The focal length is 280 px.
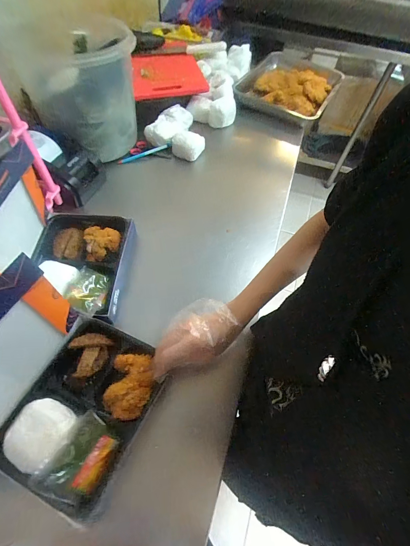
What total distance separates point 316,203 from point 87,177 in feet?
5.056

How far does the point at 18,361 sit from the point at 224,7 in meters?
1.263

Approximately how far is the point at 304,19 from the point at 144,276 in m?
1.256

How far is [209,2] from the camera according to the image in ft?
3.136

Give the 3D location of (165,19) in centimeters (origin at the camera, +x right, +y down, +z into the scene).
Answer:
(-13.6, -88.5, 97.8)

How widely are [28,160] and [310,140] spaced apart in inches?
68.86

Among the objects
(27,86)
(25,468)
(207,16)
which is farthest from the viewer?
(207,16)

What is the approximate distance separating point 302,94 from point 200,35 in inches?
16.84

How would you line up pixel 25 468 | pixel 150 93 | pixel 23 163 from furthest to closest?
pixel 150 93 → pixel 23 163 → pixel 25 468

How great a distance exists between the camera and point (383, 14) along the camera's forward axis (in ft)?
3.549

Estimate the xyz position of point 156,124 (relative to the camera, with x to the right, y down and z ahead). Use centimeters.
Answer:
(-12.9, -39.3, 74.2)

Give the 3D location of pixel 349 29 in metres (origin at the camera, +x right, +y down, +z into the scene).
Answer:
(0.546, -0.918, 1.055)

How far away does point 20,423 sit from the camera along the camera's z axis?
36.9 cm

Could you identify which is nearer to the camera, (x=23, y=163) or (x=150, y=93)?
(x=23, y=163)

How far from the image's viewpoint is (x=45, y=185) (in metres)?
0.559

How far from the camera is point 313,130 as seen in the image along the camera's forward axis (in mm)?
1750

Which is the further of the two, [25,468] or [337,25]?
[337,25]

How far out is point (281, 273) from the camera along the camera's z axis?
1.401 feet

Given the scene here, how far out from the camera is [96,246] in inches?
20.83

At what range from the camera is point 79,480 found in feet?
1.160

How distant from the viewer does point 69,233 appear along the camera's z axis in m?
0.550

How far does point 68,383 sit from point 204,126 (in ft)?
2.417

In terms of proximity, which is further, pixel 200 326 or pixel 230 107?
pixel 230 107
